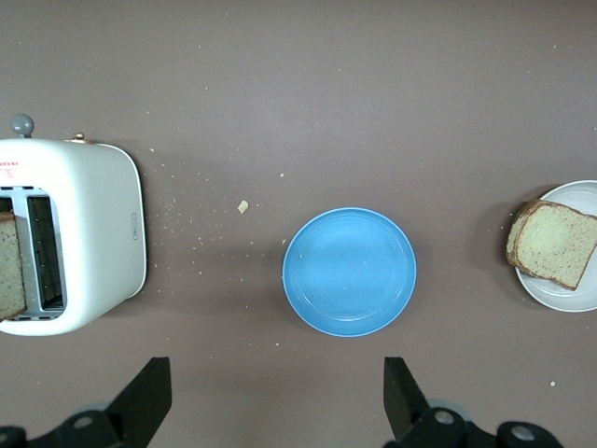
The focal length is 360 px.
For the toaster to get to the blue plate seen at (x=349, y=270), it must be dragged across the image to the right.
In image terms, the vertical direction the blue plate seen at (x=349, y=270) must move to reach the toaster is up.
